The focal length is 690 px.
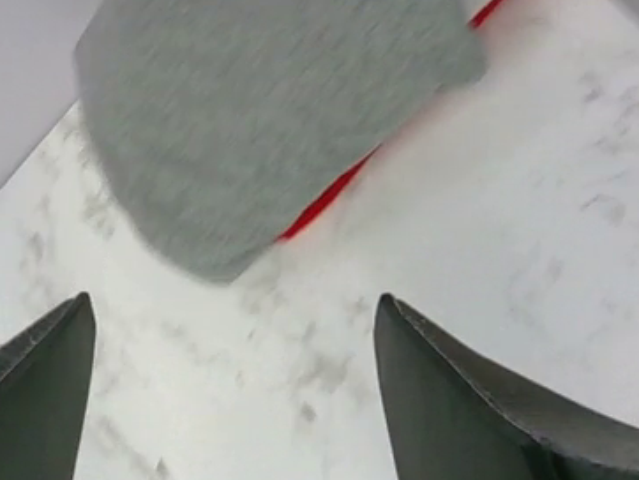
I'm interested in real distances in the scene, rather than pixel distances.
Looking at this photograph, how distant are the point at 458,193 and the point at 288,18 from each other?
0.451ft

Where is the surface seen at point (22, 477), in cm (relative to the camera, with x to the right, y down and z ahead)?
(-4.3, 3.5, 9.7)

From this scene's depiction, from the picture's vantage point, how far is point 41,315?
577 millimetres

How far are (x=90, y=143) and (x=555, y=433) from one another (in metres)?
0.406

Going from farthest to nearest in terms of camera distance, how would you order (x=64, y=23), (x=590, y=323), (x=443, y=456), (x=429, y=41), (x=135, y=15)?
(x=64, y=23)
(x=135, y=15)
(x=590, y=323)
(x=429, y=41)
(x=443, y=456)

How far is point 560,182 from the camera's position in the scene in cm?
37.6

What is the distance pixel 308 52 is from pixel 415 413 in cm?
26.9

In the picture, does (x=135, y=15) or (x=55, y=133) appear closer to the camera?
(x=135, y=15)

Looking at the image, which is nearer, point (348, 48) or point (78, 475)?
point (348, 48)

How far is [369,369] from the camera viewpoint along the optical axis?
1.364 ft

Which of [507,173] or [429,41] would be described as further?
[507,173]

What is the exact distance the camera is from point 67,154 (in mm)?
588

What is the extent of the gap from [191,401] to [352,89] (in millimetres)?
252

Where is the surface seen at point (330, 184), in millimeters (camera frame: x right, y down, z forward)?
(6, -34, 423)

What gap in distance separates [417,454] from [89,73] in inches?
15.46

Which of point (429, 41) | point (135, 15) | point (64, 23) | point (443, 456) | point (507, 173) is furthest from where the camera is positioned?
point (64, 23)

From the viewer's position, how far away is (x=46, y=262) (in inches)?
22.92

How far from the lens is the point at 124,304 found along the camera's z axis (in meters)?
0.527

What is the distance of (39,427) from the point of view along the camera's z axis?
4.11 inches

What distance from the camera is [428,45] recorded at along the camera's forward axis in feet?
1.096

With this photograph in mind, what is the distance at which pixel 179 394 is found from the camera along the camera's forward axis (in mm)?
486

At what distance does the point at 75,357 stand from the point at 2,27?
0.457m

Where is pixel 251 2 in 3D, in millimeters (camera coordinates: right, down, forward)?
(-37, -130, 373)
